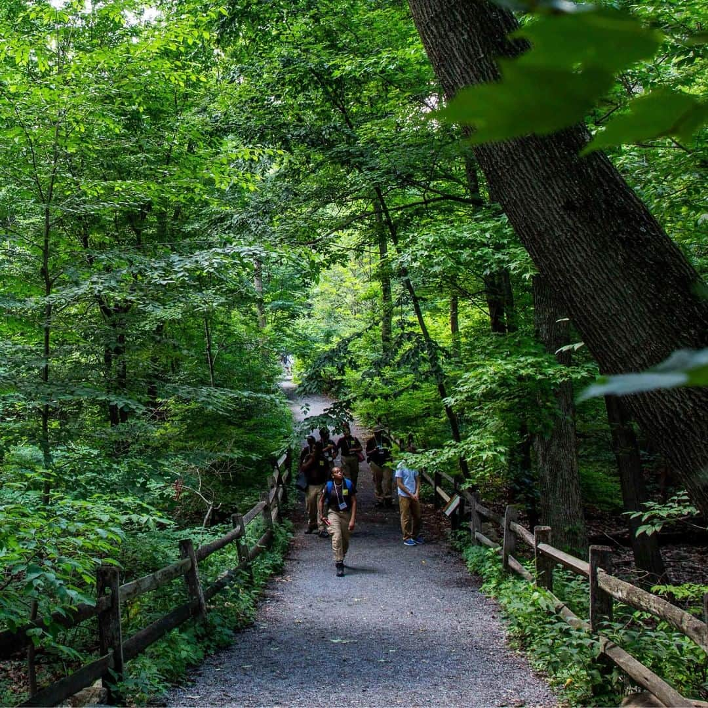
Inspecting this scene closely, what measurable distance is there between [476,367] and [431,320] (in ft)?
27.0

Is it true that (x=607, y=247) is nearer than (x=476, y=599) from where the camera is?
Yes

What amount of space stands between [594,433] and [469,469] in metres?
3.20

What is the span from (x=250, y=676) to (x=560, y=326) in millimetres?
5886

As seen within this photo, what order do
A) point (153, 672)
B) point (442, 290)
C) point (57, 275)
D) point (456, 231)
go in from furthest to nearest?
point (442, 290)
point (456, 231)
point (57, 275)
point (153, 672)

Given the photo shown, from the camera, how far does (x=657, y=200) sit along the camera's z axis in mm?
5516

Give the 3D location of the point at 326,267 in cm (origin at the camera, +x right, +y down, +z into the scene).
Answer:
(-51, -163, 1141)

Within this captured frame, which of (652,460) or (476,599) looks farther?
(652,460)

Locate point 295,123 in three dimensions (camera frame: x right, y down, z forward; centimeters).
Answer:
(-106, -418, 1098)

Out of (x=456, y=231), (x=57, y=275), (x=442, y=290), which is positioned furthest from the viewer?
(x=442, y=290)

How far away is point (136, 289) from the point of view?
21.1 ft

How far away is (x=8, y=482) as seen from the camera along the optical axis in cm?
446

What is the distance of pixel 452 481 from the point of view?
14.0 metres

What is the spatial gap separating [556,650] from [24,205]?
7.58 metres

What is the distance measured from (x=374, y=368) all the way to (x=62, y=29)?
728 cm

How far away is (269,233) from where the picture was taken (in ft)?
32.7

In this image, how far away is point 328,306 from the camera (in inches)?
1416

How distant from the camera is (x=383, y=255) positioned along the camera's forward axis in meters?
10.6

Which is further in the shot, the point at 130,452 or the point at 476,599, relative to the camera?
the point at 476,599

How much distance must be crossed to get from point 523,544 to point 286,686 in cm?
677

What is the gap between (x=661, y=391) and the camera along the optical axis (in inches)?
77.7

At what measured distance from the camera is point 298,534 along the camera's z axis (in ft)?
43.1

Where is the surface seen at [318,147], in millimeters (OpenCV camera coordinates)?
(-646, -3740, 10938)
